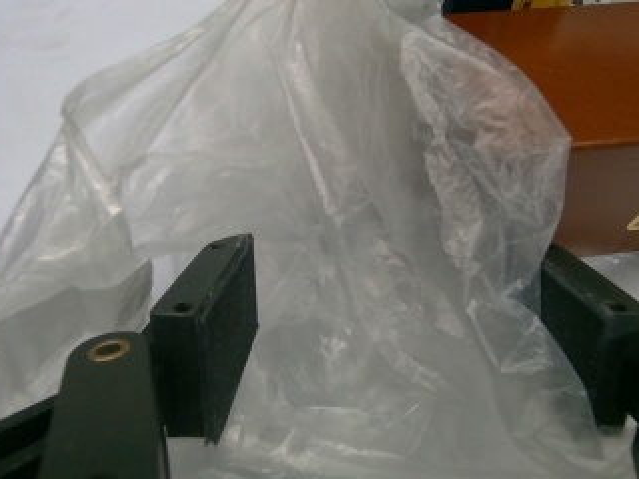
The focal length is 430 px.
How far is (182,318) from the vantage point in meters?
0.067

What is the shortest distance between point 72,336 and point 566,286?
4.10 inches

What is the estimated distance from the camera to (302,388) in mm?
91

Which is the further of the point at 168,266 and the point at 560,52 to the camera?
the point at 168,266

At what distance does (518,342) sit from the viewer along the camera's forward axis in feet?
0.274

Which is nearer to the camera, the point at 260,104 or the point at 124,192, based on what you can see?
the point at 124,192

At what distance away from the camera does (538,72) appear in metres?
0.088

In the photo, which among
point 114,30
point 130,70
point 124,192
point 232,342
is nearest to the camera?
point 232,342

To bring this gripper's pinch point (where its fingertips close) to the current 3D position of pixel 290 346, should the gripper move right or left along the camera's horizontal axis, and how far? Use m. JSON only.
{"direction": "left", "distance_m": 0.020}

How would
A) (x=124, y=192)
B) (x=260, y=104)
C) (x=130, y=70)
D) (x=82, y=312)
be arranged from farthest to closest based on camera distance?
(x=130, y=70)
(x=260, y=104)
(x=124, y=192)
(x=82, y=312)

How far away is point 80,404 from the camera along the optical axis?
5.6cm

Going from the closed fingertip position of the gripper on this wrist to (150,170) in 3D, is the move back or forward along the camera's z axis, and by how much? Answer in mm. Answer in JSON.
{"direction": "forward", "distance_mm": 29}

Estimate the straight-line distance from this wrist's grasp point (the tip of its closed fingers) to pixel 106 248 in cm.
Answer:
7.2

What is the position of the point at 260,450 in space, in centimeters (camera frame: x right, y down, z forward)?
(-1.1, 4.1, 8.5)

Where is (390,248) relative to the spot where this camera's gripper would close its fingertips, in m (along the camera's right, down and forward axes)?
(0.004, -0.004, -0.005)

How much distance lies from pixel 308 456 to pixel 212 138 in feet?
0.354

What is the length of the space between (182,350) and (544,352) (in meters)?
0.065

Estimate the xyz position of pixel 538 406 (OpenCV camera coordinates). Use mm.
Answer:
(41, 31, 80)

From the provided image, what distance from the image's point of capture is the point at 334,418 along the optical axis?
0.088 metres

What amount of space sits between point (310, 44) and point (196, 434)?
5.83 inches

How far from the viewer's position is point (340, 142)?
0.452 ft

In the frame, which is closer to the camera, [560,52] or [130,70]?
[560,52]

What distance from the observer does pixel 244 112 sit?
0.159 m

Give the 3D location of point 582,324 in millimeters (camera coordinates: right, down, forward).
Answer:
(44, 14, 71)

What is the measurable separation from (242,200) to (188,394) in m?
0.071

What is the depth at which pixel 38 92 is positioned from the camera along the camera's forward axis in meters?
0.181
